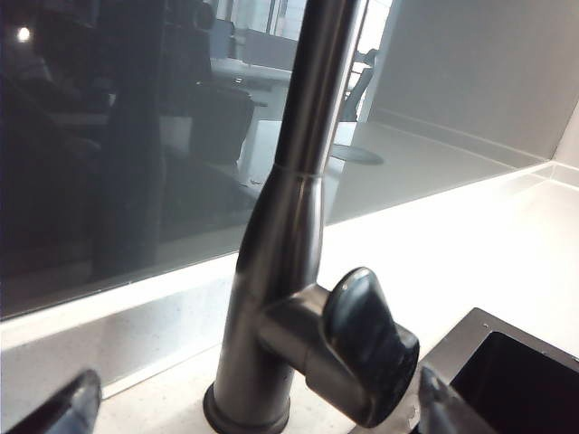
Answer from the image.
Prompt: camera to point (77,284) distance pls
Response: Somewhere near 21.1 cm.

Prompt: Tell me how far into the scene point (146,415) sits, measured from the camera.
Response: Close to 22.6 cm.

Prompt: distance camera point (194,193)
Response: Depth: 24.5 cm.

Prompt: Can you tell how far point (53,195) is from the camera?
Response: 18.6 cm, roughly.

